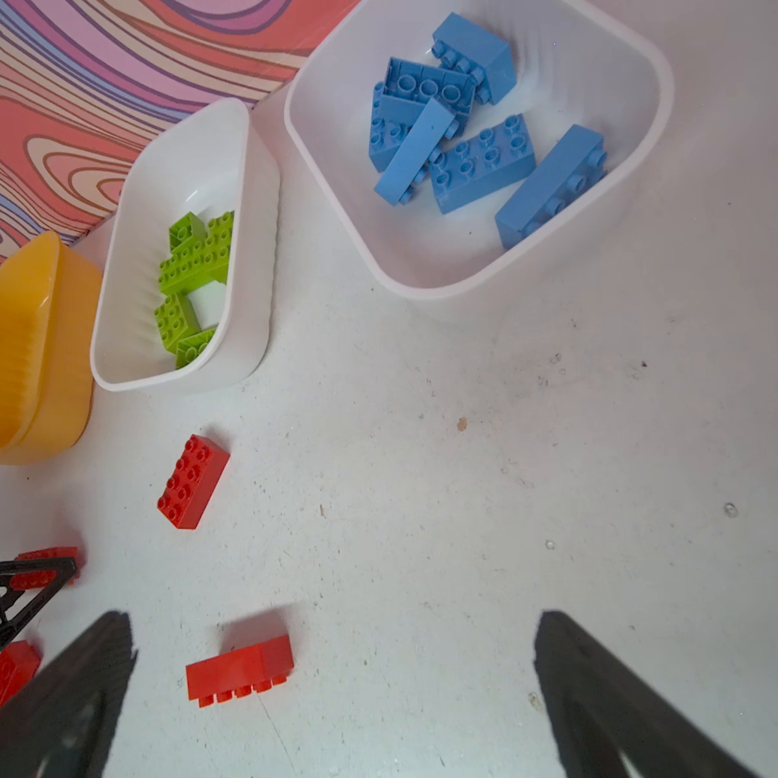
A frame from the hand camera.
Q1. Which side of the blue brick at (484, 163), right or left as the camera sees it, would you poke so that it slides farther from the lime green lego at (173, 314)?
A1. left

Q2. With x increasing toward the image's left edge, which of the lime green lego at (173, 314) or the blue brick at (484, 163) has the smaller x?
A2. the blue brick

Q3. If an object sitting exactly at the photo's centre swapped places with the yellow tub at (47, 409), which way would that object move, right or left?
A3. left

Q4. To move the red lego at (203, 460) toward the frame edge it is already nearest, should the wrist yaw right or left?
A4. right

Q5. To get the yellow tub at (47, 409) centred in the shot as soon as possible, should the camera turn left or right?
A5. left

